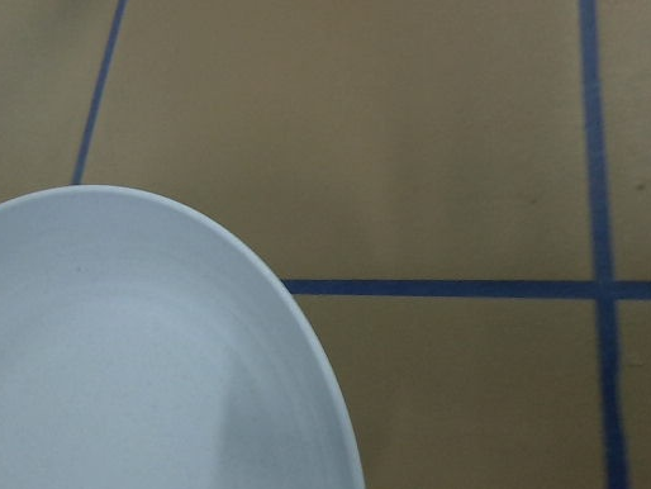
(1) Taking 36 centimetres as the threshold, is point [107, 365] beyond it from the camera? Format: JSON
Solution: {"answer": false}
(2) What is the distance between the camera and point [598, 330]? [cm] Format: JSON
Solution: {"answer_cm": 30.0}
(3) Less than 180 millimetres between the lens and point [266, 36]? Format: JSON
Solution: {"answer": false}
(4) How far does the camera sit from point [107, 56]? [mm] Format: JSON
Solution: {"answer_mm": 526}
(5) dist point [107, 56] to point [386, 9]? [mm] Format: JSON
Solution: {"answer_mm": 268}
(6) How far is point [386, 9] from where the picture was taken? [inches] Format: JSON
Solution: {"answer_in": 16.4}
